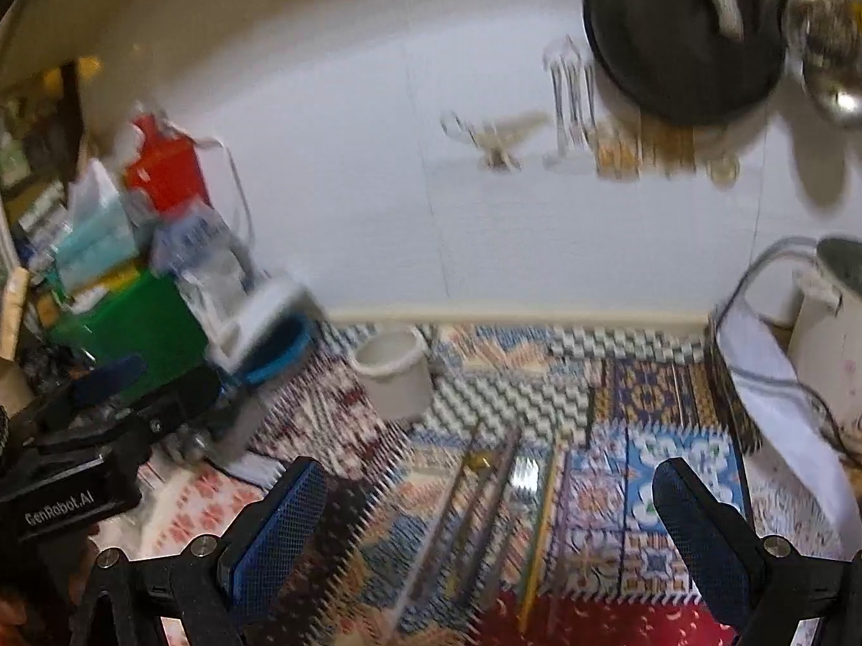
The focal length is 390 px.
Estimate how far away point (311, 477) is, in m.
0.099
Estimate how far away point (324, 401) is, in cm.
53.0
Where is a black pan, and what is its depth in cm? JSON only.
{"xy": [656, 39], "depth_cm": 26.1}
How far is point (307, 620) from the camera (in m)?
0.283
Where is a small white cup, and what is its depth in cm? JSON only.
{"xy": [389, 376], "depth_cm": 43.3}
